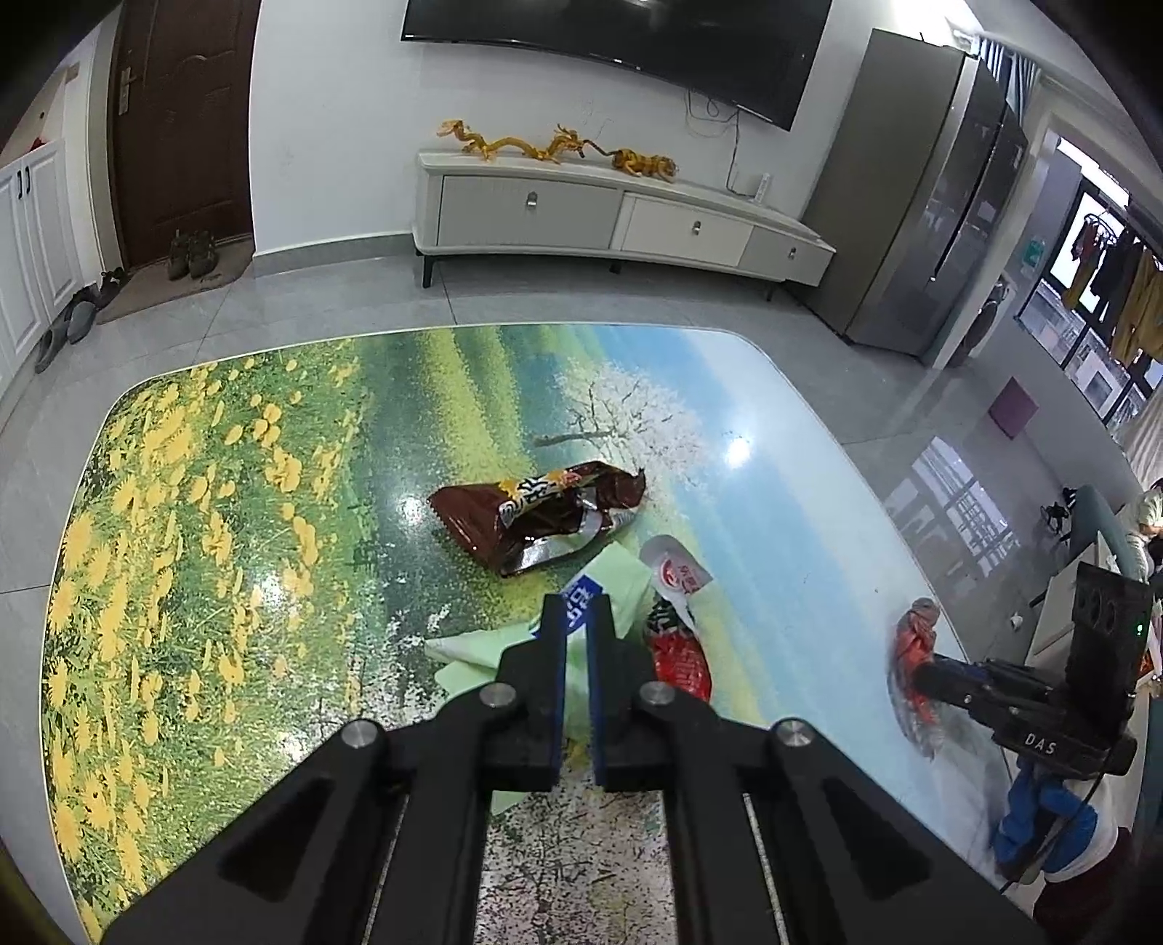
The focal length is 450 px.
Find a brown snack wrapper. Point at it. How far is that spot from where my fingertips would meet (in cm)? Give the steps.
Where the fingertips would meet: at (574, 606), depth ≈ 13.1 cm
Brown snack wrapper: at (514, 526), depth ≈ 19.4 cm
Ahead = object depth − fingertip depth = 19.4 − 13.1 = 6.3 cm
Right of the fingertips ≈ -2.6 cm
Down from the fingertips ≈ -1.9 cm
Distance = √(ahead² + right² + down²) = √(6.3² + (-2.6)² + (-1.9)²) = 7.1 cm
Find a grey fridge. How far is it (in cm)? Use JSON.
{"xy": [894, 273], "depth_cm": 147.6}
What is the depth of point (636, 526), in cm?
23.6
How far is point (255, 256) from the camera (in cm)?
113.7
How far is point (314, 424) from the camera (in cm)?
23.3
